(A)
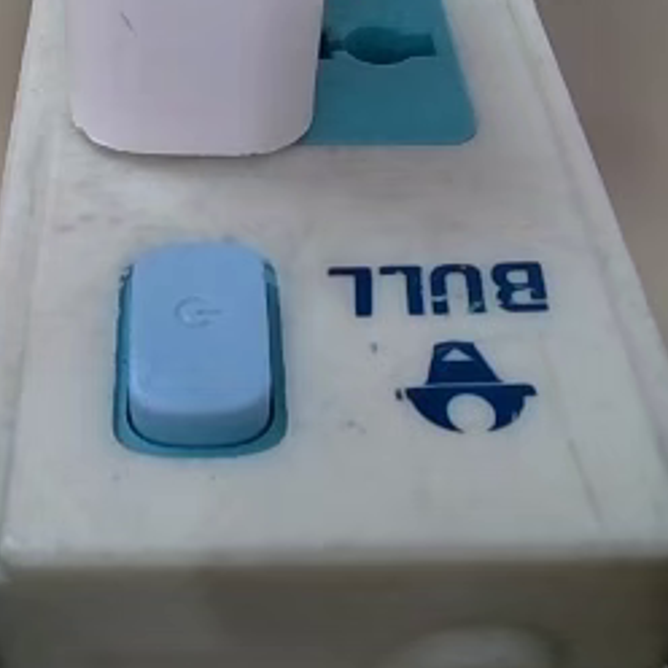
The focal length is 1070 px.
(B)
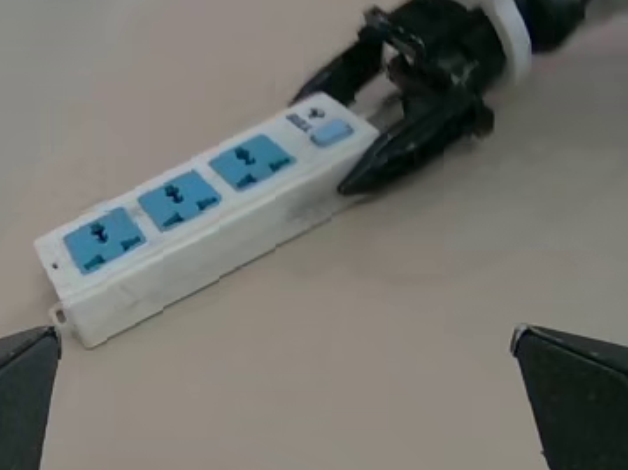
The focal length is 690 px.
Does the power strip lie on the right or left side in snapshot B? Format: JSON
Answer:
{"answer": "left"}
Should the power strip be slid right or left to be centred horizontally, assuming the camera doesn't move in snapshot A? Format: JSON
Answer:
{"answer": "left"}
